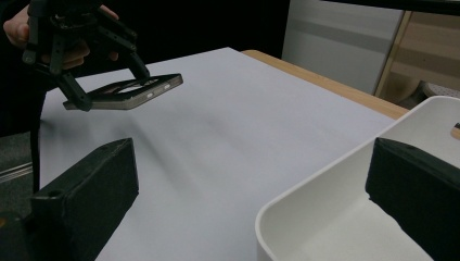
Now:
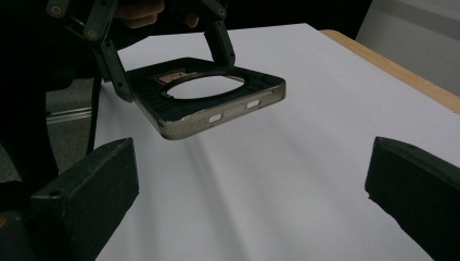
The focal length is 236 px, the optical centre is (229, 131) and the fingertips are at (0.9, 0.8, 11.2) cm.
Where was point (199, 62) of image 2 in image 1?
[126, 81]
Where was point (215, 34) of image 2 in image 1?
[133, 61]
